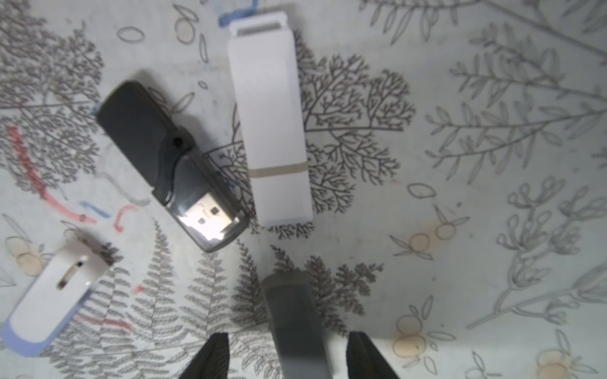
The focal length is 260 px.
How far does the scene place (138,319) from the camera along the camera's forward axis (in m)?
0.102

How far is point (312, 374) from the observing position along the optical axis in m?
0.097

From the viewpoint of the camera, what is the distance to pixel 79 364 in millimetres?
109

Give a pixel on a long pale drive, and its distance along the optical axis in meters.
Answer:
(267, 118), 0.073 meters

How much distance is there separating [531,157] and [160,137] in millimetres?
113

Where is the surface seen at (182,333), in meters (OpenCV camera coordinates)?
(-0.051, 0.057, 0.103)

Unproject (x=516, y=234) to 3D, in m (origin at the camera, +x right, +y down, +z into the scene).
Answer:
(0.072, 0.015, 0.091)

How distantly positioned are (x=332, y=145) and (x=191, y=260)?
6.5 cm

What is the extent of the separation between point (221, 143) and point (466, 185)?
0.264ft

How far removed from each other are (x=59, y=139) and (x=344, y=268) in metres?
0.107

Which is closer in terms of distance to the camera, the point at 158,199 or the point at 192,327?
the point at 158,199

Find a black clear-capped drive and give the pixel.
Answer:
[171,165]

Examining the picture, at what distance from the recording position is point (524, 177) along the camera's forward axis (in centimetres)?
8.5

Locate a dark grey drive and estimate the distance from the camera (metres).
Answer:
[298,351], 0.094 metres

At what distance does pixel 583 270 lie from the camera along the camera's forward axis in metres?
0.094

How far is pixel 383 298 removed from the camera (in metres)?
0.098

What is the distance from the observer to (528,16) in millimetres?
74

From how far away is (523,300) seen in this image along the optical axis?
9.8 cm
